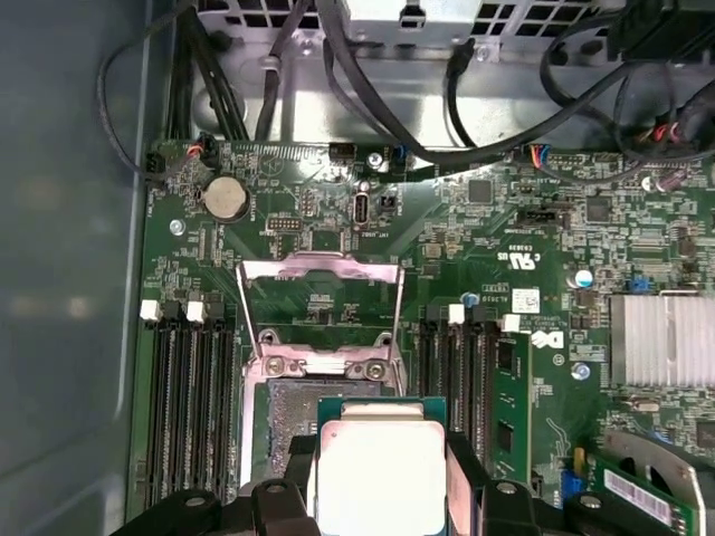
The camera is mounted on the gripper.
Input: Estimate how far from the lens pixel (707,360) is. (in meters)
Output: 0.200
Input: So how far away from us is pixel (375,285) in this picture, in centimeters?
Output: 21.2
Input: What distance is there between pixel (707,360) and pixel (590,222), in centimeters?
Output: 8.0
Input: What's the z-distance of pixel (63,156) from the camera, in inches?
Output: 6.1
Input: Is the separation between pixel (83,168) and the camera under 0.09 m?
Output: Nope.
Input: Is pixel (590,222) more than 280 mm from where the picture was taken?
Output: Nope.
